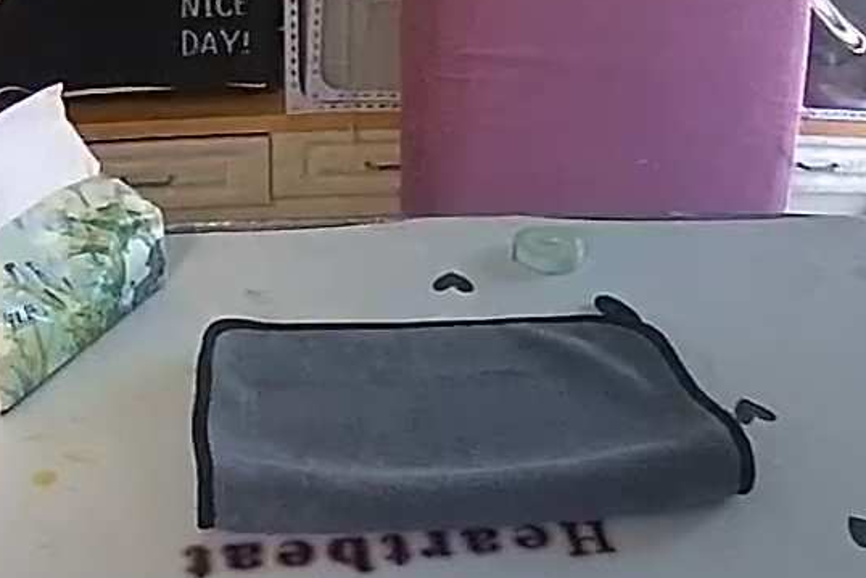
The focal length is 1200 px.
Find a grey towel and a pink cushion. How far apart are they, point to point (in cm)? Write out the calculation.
Grey towel: pixel (324, 427), depth ≈ 66.4 cm
Pink cushion: pixel (591, 50), depth ≈ 198.1 cm
Difference in the image plane ≈ 80.8 cm
Depth difference = 198.1 - 66.4 = 131.7 cm
Distance = √(difference in the image plane² + depth difference²) = √(80.8² + 131.7²) = 154.5 cm
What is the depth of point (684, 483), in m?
0.631
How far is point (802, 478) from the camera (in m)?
0.661
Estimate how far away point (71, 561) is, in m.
0.593
